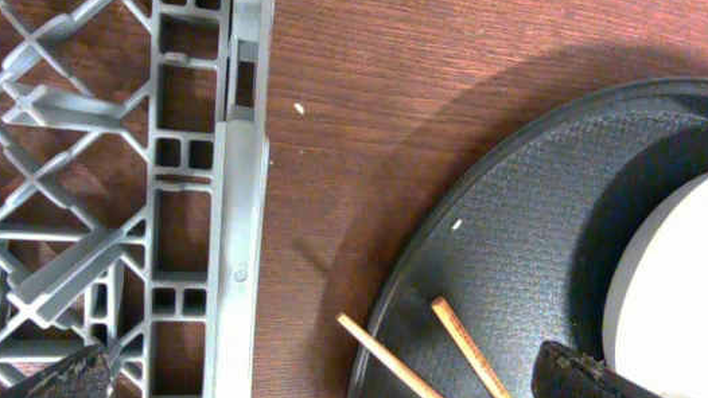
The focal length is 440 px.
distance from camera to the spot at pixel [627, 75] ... 25.6 cm
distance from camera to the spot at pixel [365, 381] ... 22.6 cm
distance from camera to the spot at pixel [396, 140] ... 22.7 cm
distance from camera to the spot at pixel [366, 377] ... 22.8 cm
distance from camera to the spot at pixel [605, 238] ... 26.3 cm
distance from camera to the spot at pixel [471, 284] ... 24.5 cm
